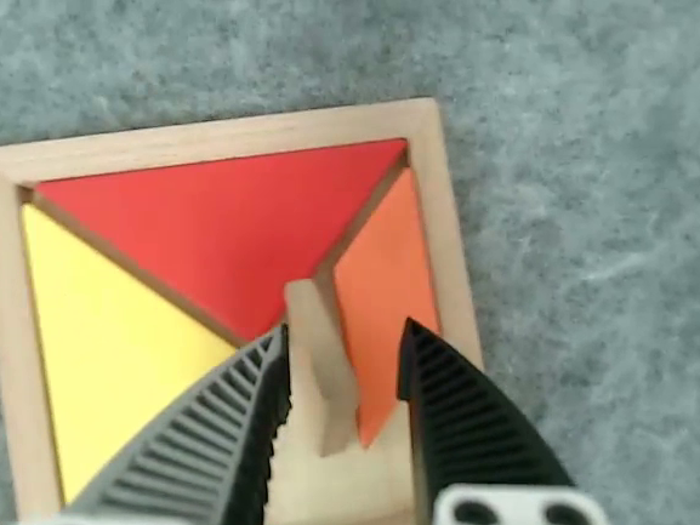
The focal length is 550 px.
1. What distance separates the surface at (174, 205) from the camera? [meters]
approximately 0.147 meters
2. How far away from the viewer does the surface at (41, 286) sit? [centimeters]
approximately 14.2 centimeters
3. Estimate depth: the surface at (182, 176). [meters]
approximately 0.148 meters
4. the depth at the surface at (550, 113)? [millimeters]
approximately 168 millimeters
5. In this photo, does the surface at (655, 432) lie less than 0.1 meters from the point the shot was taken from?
no
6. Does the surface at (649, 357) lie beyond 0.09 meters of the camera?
yes
